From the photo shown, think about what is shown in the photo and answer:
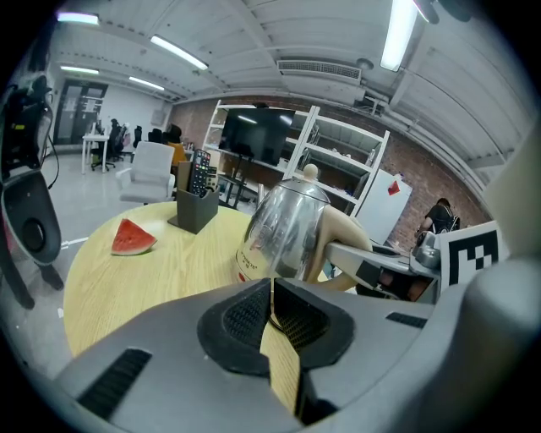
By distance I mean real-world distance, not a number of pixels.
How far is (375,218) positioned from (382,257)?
1.704m

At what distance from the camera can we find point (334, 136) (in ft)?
5.736

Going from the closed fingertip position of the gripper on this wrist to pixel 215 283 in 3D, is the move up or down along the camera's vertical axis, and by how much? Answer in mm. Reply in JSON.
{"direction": "down", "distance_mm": 69}

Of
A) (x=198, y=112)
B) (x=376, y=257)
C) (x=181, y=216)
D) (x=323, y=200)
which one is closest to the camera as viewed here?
(x=376, y=257)

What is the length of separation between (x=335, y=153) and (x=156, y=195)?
7.035 ft

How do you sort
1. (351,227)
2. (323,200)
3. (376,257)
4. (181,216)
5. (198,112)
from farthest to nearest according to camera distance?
(198,112), (181,216), (323,200), (351,227), (376,257)

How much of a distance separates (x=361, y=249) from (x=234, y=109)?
2.412 metres

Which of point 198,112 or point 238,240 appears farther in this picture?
point 198,112

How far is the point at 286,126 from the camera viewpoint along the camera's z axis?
1.296 m

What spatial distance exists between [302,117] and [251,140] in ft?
2.679

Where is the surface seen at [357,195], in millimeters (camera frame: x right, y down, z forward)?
(1253, -300, 1635)

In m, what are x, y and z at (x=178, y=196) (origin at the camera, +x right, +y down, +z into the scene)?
(-0.214, -0.046, 0.258)

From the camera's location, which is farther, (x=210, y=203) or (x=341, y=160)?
(x=341, y=160)

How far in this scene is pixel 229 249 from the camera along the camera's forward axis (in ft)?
0.990

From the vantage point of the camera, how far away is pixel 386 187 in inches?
47.65

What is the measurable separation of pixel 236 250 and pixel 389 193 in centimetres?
180.8

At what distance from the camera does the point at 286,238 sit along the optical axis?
0.529 ft

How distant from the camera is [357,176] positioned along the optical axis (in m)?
1.787

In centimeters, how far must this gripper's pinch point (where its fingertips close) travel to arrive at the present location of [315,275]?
8.2

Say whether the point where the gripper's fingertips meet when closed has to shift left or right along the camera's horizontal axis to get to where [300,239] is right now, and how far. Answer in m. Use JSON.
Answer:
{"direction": "right", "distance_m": 0.030}

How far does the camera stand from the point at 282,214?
0.551 feet

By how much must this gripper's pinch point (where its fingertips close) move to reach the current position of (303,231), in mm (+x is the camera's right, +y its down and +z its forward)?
(35, -34, 52)

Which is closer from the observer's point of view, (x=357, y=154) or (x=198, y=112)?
(x=357, y=154)

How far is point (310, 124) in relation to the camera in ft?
4.739

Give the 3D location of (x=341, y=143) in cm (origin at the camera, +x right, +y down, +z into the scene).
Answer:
(118.7, -122.3, 179.8)

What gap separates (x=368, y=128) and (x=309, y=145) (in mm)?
1298

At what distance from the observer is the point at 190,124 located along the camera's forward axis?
3259 mm
